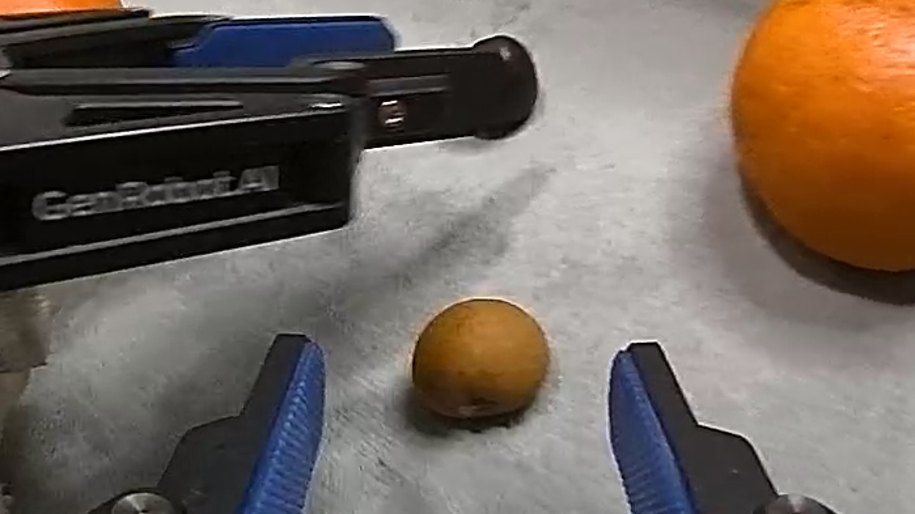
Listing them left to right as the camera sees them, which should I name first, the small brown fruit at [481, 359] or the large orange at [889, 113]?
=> the small brown fruit
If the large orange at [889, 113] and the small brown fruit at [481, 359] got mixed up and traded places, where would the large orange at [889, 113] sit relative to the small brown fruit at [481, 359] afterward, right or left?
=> left
